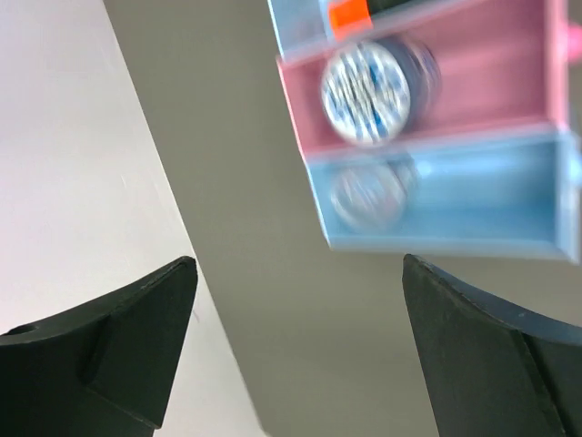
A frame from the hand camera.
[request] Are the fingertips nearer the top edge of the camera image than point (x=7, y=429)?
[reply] yep
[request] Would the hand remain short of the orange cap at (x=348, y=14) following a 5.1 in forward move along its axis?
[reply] yep
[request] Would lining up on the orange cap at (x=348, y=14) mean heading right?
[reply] yep
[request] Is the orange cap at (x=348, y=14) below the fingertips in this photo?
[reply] nope
